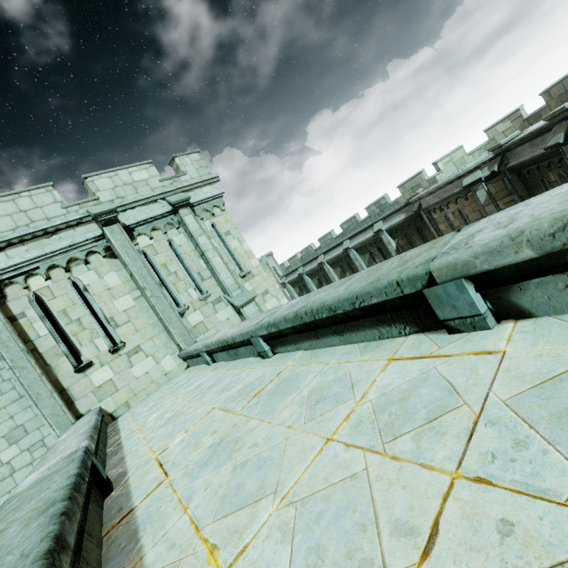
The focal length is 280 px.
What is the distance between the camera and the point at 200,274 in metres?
10.7

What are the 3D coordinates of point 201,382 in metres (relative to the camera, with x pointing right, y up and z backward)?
(-1.76, -2.08, -6.02)

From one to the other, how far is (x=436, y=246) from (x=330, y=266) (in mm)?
25979

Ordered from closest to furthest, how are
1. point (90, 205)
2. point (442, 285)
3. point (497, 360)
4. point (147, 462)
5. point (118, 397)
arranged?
point (497, 360) < point (442, 285) < point (147, 462) < point (118, 397) < point (90, 205)

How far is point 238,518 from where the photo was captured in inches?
64.7

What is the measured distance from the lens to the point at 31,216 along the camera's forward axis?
27.3 ft

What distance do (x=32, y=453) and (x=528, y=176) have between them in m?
20.2

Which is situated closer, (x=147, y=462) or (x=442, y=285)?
(x=442, y=285)

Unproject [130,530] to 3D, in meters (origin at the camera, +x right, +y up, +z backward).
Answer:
(-1.20, -1.94, -2.23)

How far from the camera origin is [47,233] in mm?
8359

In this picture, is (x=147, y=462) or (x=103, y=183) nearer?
(x=147, y=462)

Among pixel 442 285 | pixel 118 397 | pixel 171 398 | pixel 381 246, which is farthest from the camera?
pixel 381 246

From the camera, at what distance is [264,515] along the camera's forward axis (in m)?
1.55

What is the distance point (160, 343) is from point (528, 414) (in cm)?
972

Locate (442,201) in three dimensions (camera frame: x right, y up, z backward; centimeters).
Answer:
(894, 468, -1603)

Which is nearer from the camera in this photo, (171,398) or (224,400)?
(224,400)

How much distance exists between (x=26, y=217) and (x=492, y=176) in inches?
736

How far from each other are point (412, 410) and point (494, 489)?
631 mm

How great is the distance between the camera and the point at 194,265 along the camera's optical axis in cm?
1069

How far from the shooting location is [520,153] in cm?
1231

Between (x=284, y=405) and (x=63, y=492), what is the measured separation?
1.73m

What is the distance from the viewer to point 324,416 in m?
2.12

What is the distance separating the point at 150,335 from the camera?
366 inches
